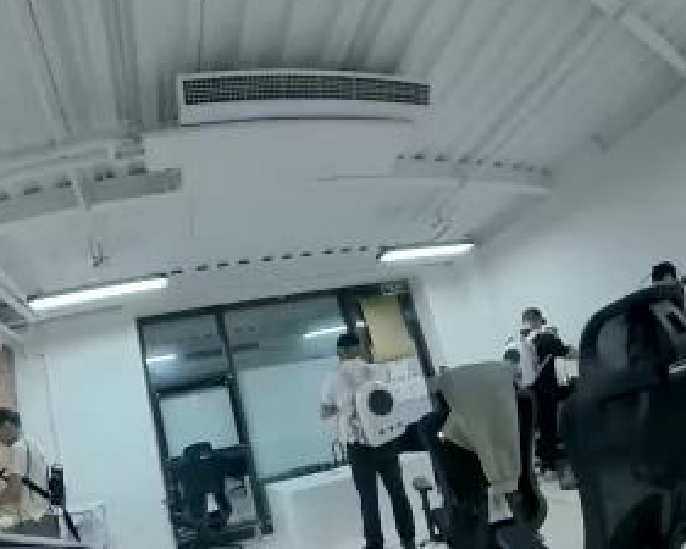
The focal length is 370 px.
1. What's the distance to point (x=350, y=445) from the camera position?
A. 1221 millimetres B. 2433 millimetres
B.
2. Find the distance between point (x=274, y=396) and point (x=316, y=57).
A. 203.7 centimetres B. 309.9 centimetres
B.
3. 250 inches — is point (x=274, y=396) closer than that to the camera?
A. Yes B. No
A.
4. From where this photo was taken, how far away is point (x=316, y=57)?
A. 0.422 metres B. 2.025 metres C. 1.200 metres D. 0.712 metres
B.
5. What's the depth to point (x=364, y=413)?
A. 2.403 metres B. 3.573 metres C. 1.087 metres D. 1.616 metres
A.
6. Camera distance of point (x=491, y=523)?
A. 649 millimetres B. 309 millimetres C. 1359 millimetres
C.
